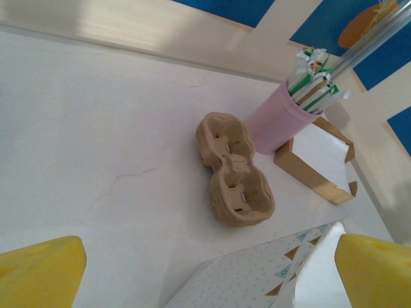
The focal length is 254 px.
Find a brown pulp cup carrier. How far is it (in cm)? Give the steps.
Location: (234, 170)
Edge pixels: (220, 113), (249, 225)
Size in the image = √((249 - 220)² + (225 - 113)²) = 116 px
Actual size ≈ 21.5 cm
Distance = focal length × actual size / size in the image = 254 × 21.5 / 116 = 47.1 cm
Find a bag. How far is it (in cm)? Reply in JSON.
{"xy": [257, 282], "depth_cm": 20.2}
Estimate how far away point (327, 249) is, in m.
0.180
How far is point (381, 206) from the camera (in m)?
0.758
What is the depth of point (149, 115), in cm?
50.4
